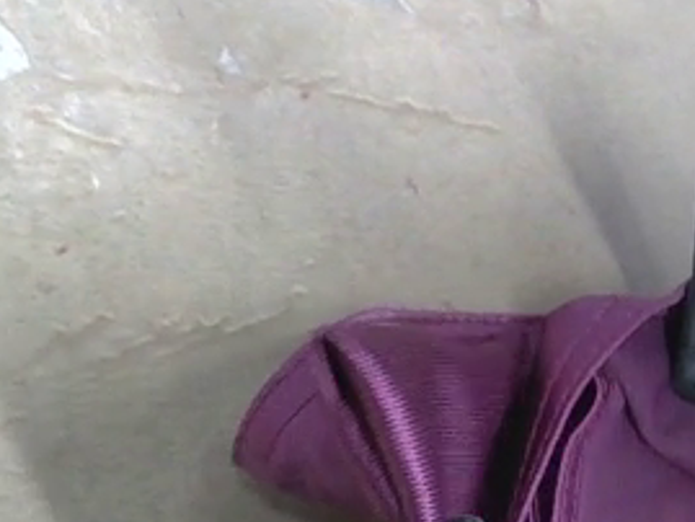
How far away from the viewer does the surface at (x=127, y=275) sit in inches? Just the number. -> 6.7
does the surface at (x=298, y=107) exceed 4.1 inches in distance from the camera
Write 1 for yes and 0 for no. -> 1
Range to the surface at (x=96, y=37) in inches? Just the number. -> 7.2
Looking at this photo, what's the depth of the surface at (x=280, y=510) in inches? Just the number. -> 6.5
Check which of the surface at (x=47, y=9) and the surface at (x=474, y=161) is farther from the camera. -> surface at (x=474, y=161)
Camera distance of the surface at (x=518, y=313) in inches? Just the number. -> 7.9
